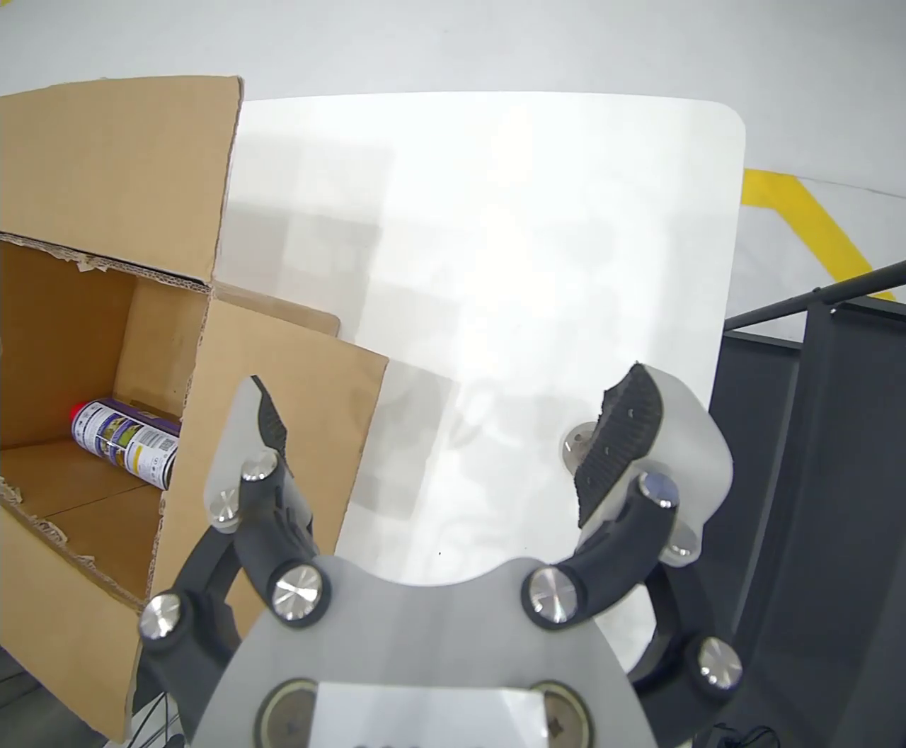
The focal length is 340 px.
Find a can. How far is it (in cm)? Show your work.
Location: (127, 440)
Endpoints: (115, 465), (135, 409)
Size in the image = √((135 - 115)² + (465 - 409)²) = 59 px
Real size ≈ 6.1 cm
Depth = focal length × real size / size in the image = 340 × 6.1 / 59 = 35.2 cm
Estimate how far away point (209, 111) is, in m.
0.187
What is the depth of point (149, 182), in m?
0.203
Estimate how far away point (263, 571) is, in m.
0.064
